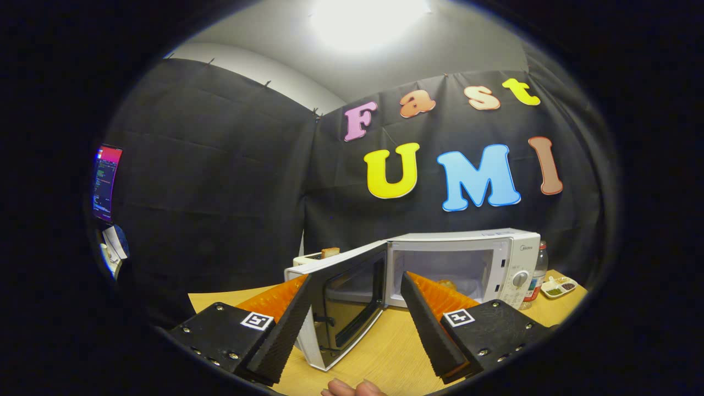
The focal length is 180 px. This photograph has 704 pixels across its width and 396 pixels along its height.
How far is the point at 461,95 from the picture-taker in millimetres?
702

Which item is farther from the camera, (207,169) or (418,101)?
(418,101)

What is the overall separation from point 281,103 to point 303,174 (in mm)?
659

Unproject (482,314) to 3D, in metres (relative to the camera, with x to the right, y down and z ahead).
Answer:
(0.066, 0.066, 0.058)

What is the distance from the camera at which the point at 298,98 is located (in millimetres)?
1569

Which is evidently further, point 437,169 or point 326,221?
point 326,221

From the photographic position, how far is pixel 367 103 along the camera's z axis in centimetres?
109.0

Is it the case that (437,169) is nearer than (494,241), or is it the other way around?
(494,241)

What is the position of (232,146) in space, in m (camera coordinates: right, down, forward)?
(-0.697, -0.378, 0.788)

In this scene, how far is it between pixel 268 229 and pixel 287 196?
264mm

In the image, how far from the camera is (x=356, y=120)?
3.613ft

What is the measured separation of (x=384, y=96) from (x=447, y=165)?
29.52 inches

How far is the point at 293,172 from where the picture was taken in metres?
1.100

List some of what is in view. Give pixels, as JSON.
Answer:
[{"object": "small divided dish", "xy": [559, 286]}, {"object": "white microwave", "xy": [462, 264]}, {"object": "food", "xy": [446, 284]}, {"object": "round dial", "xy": [521, 279]}, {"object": "microwave door", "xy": [344, 300]}, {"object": "wooden table", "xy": [385, 352]}]

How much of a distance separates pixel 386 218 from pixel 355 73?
2267 mm

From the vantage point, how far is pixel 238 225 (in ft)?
2.625

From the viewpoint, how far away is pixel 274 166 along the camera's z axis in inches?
39.46

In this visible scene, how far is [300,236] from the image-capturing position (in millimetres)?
1085
